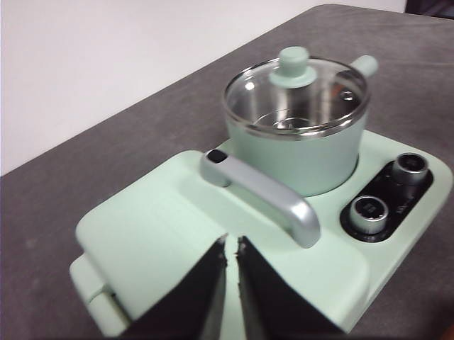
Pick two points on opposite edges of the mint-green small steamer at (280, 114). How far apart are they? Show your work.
Actual span ~ 15.2 cm
Endpoints: (223, 103), (362, 131)
Span in the image = sqrt((362 - 223)**2 + (131 - 103)**2) = 142 px
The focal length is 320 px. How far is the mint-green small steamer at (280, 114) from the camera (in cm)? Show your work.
Distance = focal length * actual span / span in the image = 320 * 15.2 / 142 = 34.3 cm
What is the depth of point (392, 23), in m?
0.795
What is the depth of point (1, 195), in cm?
53.4
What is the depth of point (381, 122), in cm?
52.5
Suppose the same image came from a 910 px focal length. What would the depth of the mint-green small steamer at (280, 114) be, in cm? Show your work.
Distance = focal length * actual span / span in the image = 910 * 15.2 / 142 = 97.4 cm
